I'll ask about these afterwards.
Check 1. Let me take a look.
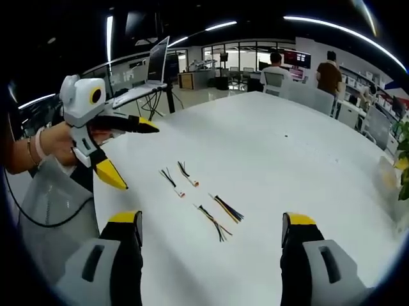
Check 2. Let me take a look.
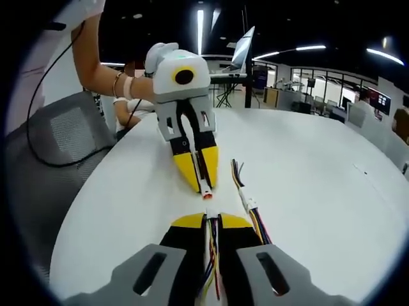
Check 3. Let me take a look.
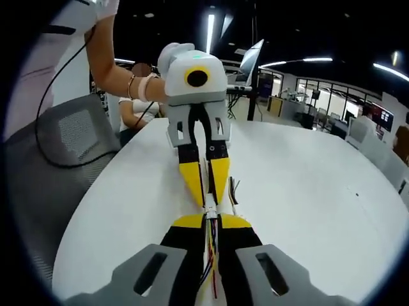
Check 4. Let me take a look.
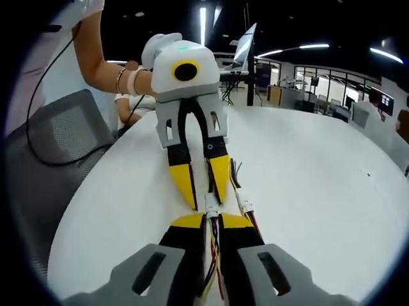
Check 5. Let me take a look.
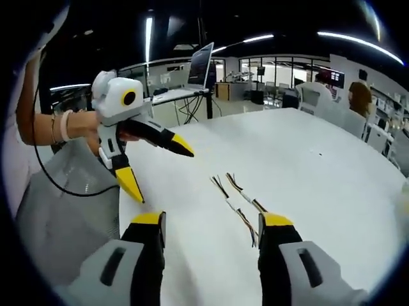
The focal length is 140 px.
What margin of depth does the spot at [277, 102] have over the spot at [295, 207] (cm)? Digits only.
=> 399.3
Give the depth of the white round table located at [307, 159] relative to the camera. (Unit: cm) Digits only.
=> 32.9
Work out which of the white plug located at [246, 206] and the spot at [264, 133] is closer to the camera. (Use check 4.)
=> white plug located at [246, 206]
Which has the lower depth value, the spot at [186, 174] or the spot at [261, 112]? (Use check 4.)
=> spot at [186, 174]
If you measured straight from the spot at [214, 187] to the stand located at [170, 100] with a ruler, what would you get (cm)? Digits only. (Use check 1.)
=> 67.4
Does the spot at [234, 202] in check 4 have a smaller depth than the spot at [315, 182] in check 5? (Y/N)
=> Y
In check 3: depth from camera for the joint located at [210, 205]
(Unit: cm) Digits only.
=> 13.0
